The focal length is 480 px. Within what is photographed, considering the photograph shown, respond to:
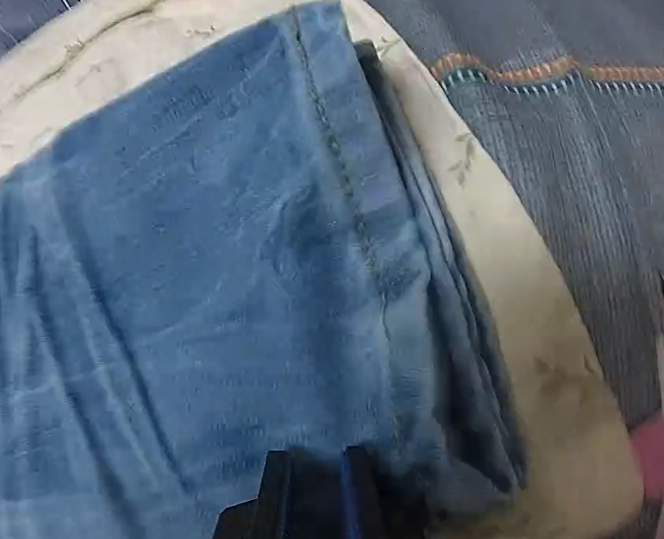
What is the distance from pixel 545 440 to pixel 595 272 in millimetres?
47

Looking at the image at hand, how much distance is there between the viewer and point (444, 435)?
101 millimetres

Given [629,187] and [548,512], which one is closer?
[548,512]

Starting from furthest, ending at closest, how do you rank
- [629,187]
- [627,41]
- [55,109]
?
[55,109], [627,41], [629,187]

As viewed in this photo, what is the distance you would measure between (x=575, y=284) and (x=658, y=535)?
7.1 centimetres

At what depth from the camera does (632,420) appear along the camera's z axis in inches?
4.01

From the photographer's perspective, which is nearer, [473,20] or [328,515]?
[328,515]

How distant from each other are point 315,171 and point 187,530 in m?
0.100

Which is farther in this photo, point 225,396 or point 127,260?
point 127,260

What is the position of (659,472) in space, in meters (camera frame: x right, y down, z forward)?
(0.085, 0.048, 0.095)

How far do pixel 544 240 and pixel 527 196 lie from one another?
0.014 metres

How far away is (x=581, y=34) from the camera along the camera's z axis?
16.3 cm

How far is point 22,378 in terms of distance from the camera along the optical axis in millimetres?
137

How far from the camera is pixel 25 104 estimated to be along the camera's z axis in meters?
0.261

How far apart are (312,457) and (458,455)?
0.114ft

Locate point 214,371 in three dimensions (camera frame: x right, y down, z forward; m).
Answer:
(-0.031, 0.026, 0.121)

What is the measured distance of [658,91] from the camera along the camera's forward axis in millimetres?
144

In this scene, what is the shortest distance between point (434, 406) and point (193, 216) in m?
0.086

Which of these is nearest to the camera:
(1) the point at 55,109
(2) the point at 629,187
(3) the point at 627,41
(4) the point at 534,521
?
(4) the point at 534,521

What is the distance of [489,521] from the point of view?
101mm

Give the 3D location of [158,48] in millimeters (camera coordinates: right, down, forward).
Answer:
(-88, -120, 224)

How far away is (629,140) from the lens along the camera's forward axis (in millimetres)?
135

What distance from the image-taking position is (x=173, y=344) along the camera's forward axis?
128mm
